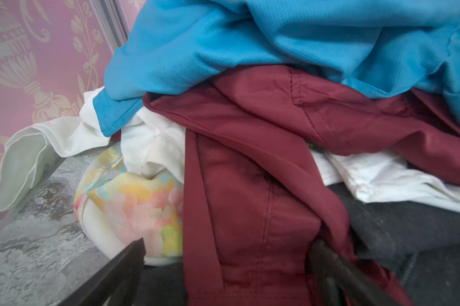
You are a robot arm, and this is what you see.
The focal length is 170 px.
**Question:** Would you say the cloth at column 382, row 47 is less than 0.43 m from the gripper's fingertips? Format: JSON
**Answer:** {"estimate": true}

